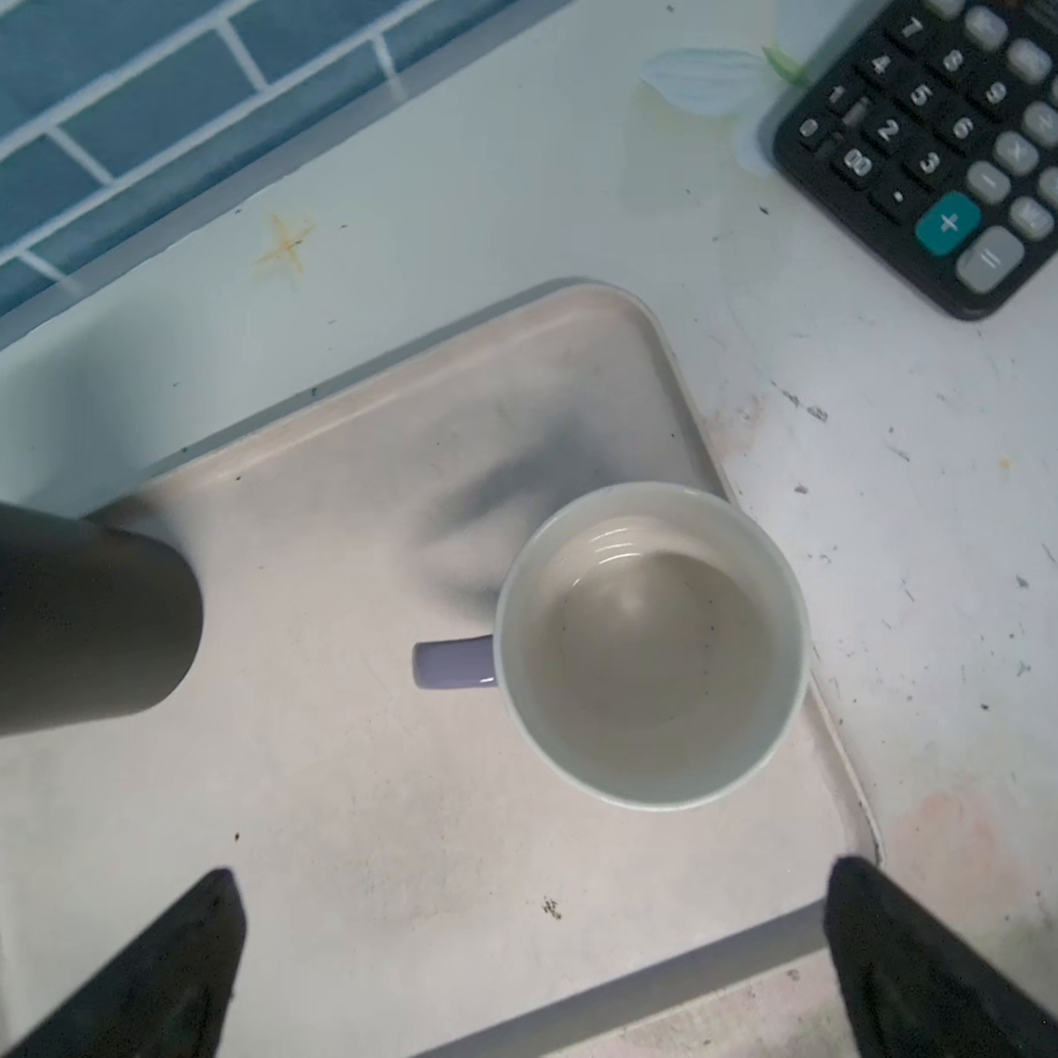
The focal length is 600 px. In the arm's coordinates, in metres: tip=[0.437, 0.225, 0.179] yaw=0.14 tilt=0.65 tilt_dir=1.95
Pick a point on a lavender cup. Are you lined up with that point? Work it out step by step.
Lavender cup: at (652, 646)
Spot straight below the gripper: (570, 790)
Error right in the image ~ 0.028 m
Error up in the image ~ 0.039 m
Image right, in the arm's axes = (cos(yaw), sin(yaw)) = (cos(0.14), sin(0.14)) = (0.990, 0.140)
Image up, in the arm's axes = (-sin(yaw), cos(yaw)) = (-0.140, 0.990)
Move = error right * image right + error up * image up = 0.028 * (0.990, 0.140) + 0.039 * (-0.140, 0.990) = (0.022, 0.043) m
Goal = tip + move = (0.437, 0.225) + (0.022, 0.043) = (0.459, 0.268) m
Length of the move = sqrt(0.022**2 + 0.043**2) = 0.048 m
Lined up (within 0.02 m)? 0.048 >= 0.02, so no
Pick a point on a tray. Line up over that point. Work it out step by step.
Tray: at (401, 825)
Spot straight below the gripper: (570, 790)
Error right in the image ~ -0.081 m
Error up in the image ~ -0.032 m
Image right, in the arm's axes = (cos(yaw), sin(yaw)) = (cos(0.14), sin(0.14)) = (0.990, 0.140)
Image up, in the arm's axes = (-sin(yaw), cos(yaw)) = (-0.140, 0.990)
Move = error right * image right + error up * image up = -0.081 * (0.990, 0.140) + (-0.032) * (-0.140, 0.990) = (-0.076, -0.043) m
Goal = tip + move = (0.437, 0.225) + (-0.076, -0.043) = (0.361, 0.182) m
Length of the move = sqrt((-0.076)**2 + (-0.043)**2) = 0.087 m
Lined up before the move (within 0.02 m)? 0.087 >= 0.02, so no
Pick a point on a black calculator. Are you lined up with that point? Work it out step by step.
Black calculator: at (1024, 137)
Spot straight below the gripper: (570, 790)
Error right in the image ~ 0.182 m
Error up in the image ~ 0.228 m
Image right, in the arm's axes = (cos(yaw), sin(yaw)) = (cos(0.14), sin(0.14)) = (0.990, 0.140)
Image up, in the arm's axes = (-sin(yaw), cos(yaw)) = (-0.140, 0.990)
Move = error right * image right + error up * image up = 0.182 * (0.990, 0.140) + 0.228 * (-0.140, 0.990) = (0.148, 0.251) m
Goal = tip + move = (0.437, 0.225) + (0.148, 0.251) = (0.585, 0.476) m
Length of the move = sqrt(0.148**2 + 0.251**2) = 0.291 m
Lined up (within 0.02 m)? 0.291 >= 0.02, so no
